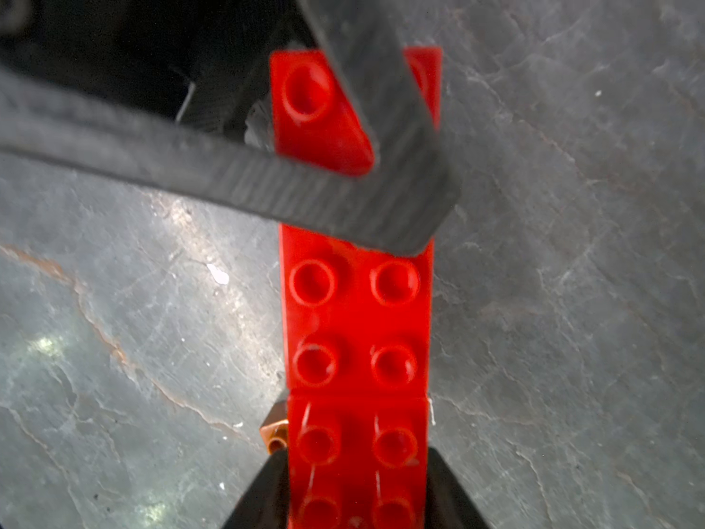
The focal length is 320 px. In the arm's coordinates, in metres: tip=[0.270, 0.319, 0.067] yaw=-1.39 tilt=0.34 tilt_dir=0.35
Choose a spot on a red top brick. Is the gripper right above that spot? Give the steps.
Red top brick: at (356, 316)
Going straight down, the gripper lands at: (358, 465)
Error right in the image ≈ 0.001 m
Error up in the image ≈ 0.048 m
Image right, in the arm's axes = (cos(yaw), sin(yaw)) = (cos(-1.39), sin(-1.39)) = (0.180, -0.984)
Image up, in the arm's axes = (-sin(yaw), cos(yaw)) = (0.984, 0.180)
Move = error right × image right + error up × image up = 0.001 × (0.180, -0.984) + 0.048 × (0.984, 0.180) = (0.047, 0.008) m
New position = tip + move = (0.270, 0.319) + (0.047, 0.008) = (0.317, 0.327) m
Length of the move = √(0.047² + 0.008²) = 0.048 m
Lined up (within 0.02 m)? 0.048 ≥ 0.02, so no
